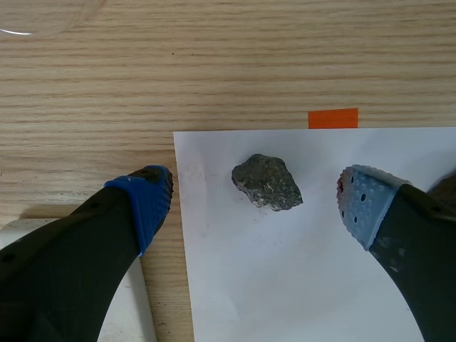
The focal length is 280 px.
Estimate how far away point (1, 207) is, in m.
0.14
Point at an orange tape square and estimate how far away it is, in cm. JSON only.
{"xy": [335, 117], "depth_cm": 11.5}
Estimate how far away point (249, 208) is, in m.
0.13
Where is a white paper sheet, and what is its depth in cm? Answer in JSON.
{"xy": [283, 276], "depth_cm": 14.6}
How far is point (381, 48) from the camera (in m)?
0.10
